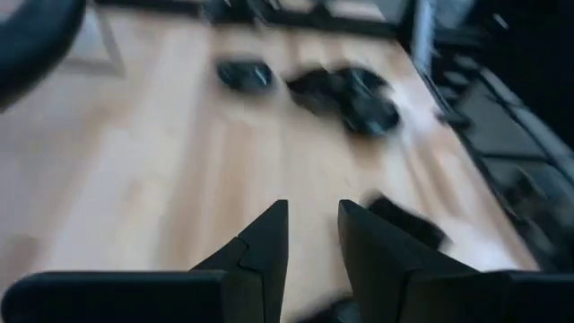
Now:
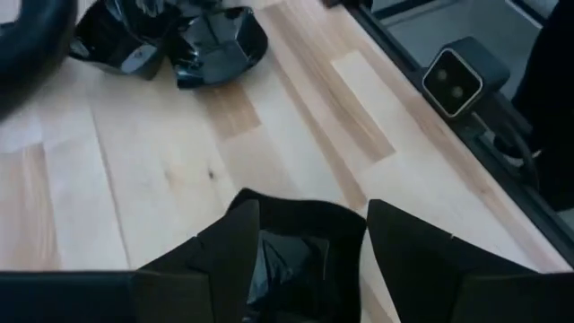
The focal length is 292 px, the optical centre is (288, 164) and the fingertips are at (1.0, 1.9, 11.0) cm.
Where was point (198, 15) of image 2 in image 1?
[368, 98]
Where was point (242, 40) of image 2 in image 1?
[386, 120]
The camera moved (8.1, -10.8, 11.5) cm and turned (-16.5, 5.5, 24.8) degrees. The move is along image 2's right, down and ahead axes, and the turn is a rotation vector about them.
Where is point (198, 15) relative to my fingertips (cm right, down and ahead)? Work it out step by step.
Same point in image 1: (368, 98)
Lens distortion: small
Corrected for the turn = (368, 98) rotated by (16.5, -5.5, -24.8) degrees = (290, -21)
Shift in x = 290 − 198 = 92 px
Pixels from centre = 290 − 288 = 2 px
Depth = (focal length × move right − pixels from centre × move ahead) / shift = (292 × 8.1 − 2 × 11.5) / 92 = (2365.2 − 23) / 92 = 2342.2 / 92 = 25.5 cm
Right of the camera ≈ -8.0 cm
Down from the camera ≈ -13.1 cm
From the fingertips = (right, down, depth) − fingertips = (-8.0, -13.1, 25.5) − (1.0, 1.9, 11.0) = (-9.0, -15.0, 14.5) cm
Between the fingers? no
